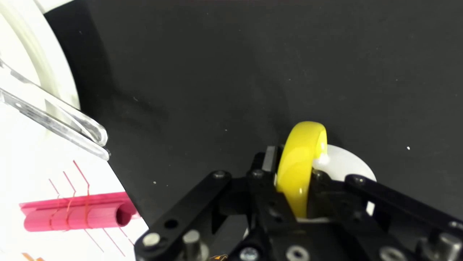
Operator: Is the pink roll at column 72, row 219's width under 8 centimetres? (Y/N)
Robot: Y
